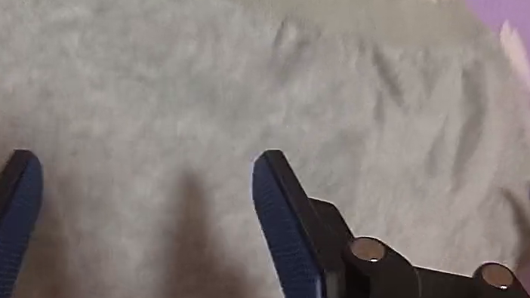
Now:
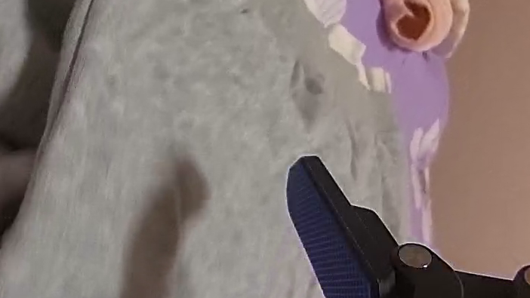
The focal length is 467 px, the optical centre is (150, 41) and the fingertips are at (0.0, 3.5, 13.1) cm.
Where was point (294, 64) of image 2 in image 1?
[279, 24]
